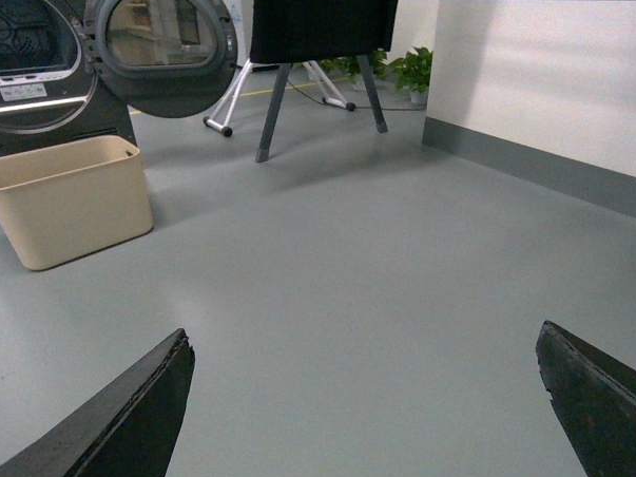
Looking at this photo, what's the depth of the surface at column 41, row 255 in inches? 40.1
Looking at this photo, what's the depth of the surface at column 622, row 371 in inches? 3.1
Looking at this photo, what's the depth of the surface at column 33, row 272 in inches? 41.3
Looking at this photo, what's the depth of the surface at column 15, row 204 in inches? 37.1
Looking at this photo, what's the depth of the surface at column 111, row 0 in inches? 46.1
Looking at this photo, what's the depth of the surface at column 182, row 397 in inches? 3.7
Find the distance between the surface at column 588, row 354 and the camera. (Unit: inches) 3.3
